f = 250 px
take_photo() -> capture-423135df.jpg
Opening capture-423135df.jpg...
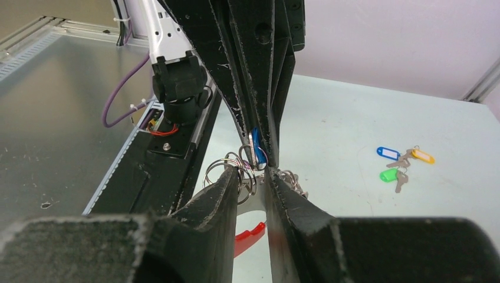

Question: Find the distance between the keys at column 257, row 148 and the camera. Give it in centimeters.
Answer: 14.1 cm

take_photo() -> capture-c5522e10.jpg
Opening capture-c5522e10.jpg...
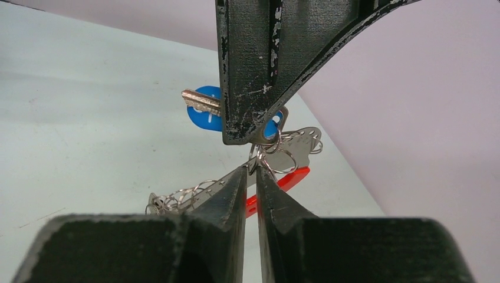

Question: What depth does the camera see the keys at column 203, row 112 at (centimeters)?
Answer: 12.6 cm

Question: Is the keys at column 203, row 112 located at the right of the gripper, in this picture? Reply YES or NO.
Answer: NO

